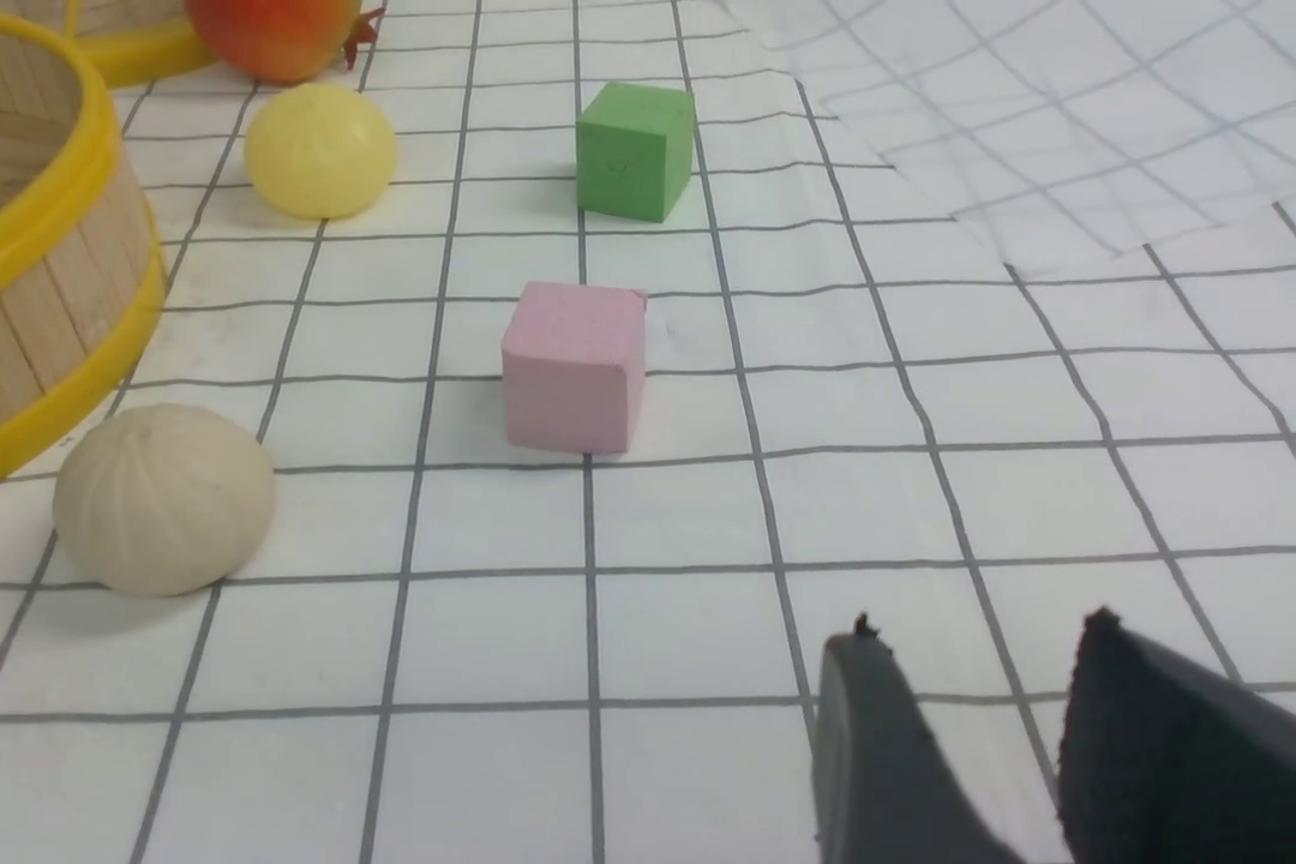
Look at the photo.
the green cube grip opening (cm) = 4.3
